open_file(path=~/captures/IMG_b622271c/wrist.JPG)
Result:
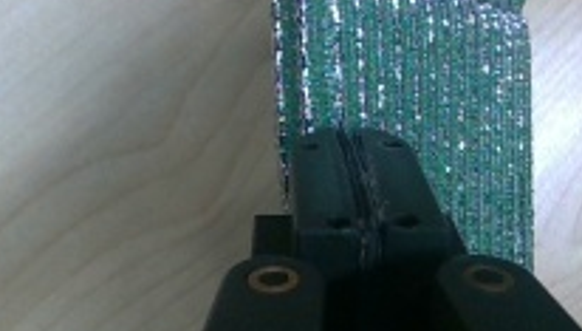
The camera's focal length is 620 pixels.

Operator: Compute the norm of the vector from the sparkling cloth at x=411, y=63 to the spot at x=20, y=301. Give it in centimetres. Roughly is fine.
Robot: approx. 13 centimetres
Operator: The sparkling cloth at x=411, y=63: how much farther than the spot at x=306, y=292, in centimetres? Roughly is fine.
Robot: approx. 8 centimetres
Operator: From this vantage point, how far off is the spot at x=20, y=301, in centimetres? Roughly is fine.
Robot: approx. 19 centimetres
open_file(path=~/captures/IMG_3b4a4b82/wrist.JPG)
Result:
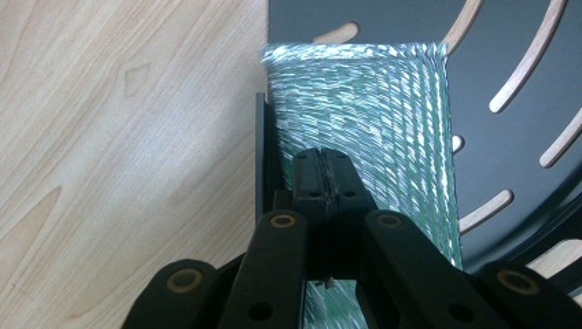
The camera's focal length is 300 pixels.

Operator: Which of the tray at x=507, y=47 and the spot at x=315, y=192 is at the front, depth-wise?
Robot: the spot at x=315, y=192
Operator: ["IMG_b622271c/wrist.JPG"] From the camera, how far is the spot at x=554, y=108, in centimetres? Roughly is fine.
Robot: approx. 21 centimetres
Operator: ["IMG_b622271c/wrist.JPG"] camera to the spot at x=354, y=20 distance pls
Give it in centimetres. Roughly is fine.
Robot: approx. 14 centimetres
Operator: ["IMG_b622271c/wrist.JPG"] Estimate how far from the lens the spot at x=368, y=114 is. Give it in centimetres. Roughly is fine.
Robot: approx. 14 centimetres
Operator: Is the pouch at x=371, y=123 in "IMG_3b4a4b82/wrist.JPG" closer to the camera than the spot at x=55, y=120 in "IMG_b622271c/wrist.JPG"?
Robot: yes
